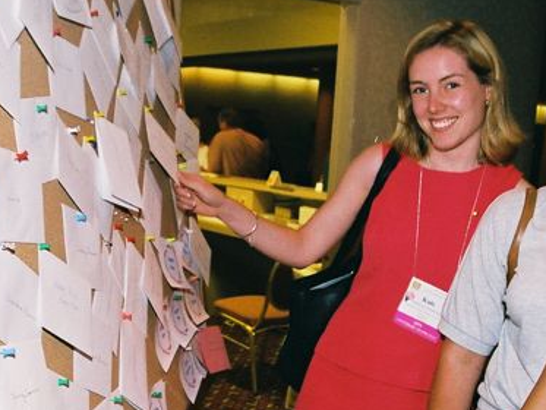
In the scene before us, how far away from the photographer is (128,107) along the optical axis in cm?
136

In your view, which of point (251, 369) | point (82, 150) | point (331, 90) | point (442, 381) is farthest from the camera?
point (331, 90)

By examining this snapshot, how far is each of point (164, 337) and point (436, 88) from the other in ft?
2.73

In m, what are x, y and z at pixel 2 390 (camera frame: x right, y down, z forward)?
(-0.32, 0.22, 0.77)

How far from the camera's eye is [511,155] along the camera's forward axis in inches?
64.5

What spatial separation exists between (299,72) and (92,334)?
29.2 ft

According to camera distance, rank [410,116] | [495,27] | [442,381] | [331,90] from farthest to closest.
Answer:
[331,90] > [495,27] > [410,116] > [442,381]

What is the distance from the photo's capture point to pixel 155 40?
164 cm

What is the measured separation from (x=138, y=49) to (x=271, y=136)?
944 cm

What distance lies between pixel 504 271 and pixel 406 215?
1.04 ft

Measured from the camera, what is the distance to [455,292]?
1389 millimetres

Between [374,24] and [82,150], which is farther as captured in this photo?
[374,24]

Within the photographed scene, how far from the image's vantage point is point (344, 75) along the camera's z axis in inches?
166

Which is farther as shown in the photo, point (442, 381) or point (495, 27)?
point (495, 27)

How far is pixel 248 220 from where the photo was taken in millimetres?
1775

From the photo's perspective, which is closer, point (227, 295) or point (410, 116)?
point (410, 116)

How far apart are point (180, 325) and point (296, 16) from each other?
713 centimetres

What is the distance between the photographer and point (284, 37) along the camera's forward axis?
8354mm

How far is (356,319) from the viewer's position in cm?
157

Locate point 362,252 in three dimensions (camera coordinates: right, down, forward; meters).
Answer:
(0.22, 0.12, 1.69)

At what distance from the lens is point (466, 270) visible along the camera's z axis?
54.1 inches

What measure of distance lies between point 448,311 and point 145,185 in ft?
2.22

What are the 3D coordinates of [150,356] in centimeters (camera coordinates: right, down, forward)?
(-25, 31, 134)
